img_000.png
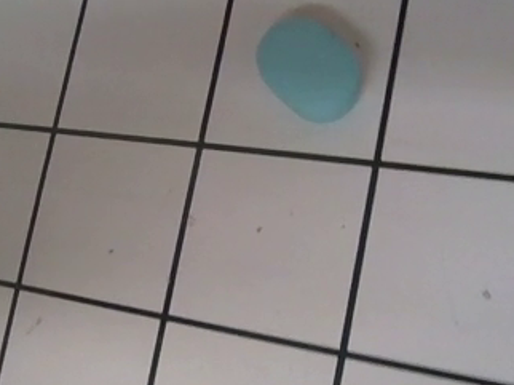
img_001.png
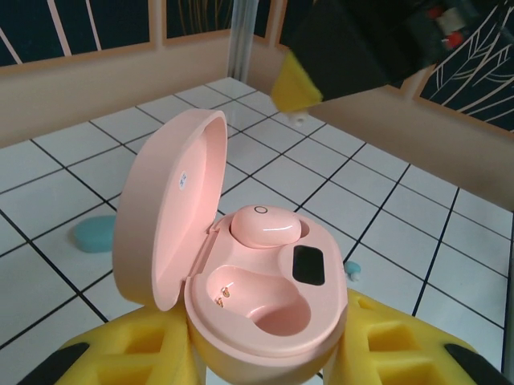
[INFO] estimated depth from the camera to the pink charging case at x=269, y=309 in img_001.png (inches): 3.0
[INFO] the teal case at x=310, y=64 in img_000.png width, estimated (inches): 2.4
